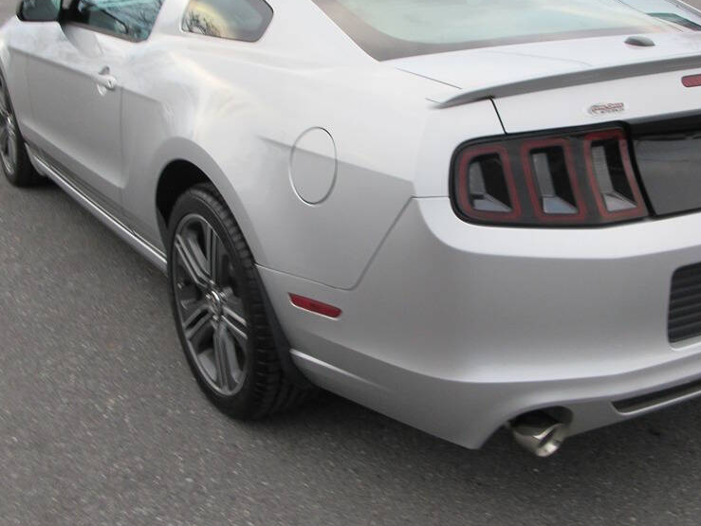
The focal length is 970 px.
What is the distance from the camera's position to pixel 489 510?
2599mm

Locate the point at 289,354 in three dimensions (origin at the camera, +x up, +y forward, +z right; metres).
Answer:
(-0.25, 2.69, -0.17)

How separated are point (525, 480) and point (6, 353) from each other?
1.90 meters

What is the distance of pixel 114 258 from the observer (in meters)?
4.42

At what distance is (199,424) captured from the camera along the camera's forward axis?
3.02 metres

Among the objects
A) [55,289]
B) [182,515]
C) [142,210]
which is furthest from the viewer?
[55,289]

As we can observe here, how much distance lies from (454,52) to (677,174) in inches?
26.2

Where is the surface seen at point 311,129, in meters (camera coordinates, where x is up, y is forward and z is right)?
(0.34, 2.46, -0.10)

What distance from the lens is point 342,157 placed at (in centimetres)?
233

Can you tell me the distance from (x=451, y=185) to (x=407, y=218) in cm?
12

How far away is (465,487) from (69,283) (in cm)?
214

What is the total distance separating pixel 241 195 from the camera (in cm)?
264

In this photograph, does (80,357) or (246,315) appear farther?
(80,357)

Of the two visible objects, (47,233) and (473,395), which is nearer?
(473,395)

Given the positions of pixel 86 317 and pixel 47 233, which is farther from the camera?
pixel 47 233

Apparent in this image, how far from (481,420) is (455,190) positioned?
539 millimetres

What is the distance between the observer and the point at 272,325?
267cm

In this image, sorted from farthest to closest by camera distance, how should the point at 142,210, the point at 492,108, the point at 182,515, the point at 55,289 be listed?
the point at 55,289 → the point at 142,210 → the point at 182,515 → the point at 492,108

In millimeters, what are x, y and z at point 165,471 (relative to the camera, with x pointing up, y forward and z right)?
(-586, 2759, -522)

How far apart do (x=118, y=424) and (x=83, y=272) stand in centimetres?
140

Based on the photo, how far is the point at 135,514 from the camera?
8.43ft

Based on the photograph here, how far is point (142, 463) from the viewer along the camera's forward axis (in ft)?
9.18

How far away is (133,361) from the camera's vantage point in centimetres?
343
